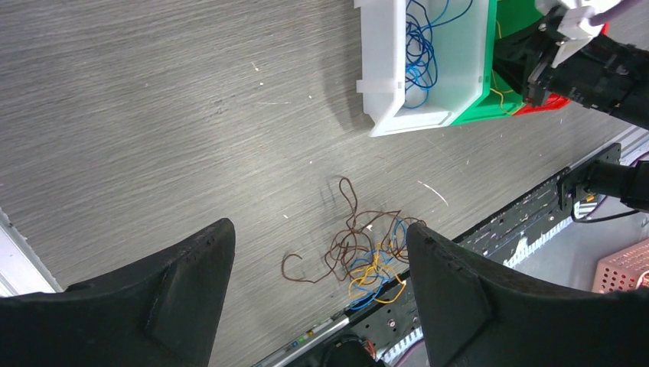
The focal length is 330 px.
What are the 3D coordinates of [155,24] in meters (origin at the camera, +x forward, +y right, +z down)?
(0.285, -0.146, -0.140)

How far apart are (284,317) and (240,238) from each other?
12.9 centimetres

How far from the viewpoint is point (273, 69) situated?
339mm

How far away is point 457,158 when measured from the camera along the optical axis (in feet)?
1.605

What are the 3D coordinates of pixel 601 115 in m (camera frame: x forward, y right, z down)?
(0.640, 0.543, -0.136)

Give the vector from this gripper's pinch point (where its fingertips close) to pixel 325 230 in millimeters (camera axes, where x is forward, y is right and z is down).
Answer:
(267, 4, 39)

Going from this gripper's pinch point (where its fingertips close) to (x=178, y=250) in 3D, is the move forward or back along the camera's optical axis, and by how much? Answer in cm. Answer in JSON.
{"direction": "back", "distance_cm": 4.5}

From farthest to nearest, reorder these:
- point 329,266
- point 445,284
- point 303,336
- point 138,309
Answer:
point 303,336, point 329,266, point 445,284, point 138,309

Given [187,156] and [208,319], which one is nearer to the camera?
[208,319]

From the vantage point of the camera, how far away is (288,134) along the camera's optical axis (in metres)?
0.364

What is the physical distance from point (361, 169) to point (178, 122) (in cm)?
21.7

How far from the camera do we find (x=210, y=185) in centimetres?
33.9

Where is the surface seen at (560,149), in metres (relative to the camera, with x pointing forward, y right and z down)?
(0.604, 0.436, -0.067)

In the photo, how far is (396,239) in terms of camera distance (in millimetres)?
473

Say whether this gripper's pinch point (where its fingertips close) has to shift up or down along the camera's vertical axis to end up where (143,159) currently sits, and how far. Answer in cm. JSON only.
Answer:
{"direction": "up", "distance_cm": 4.2}

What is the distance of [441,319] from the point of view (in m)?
0.104

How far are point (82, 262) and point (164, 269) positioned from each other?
11.28 inches

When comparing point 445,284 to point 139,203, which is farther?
point 139,203

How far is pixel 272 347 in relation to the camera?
0.424 m

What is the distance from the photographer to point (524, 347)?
2.45 inches

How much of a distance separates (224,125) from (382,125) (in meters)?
0.167

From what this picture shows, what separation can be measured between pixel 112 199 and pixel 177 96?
0.112m

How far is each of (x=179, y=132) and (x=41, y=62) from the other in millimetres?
112

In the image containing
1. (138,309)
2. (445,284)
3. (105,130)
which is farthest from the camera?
(105,130)

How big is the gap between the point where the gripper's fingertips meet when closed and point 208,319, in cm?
5.9

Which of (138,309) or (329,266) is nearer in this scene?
(138,309)

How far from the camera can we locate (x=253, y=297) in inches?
15.47
